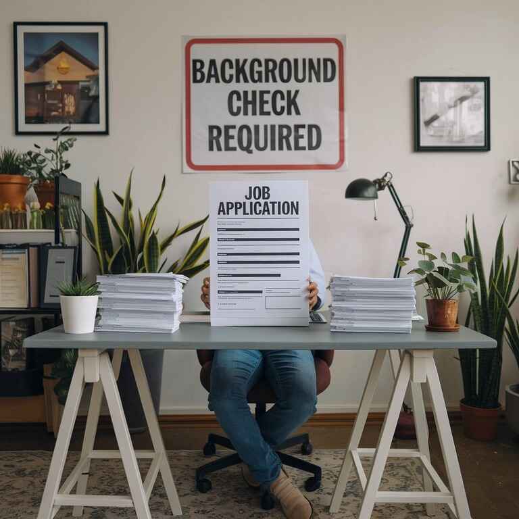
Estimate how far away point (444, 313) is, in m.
1.787
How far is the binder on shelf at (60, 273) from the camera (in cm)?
274.6
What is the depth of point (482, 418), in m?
2.900
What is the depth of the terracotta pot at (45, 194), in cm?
293.9
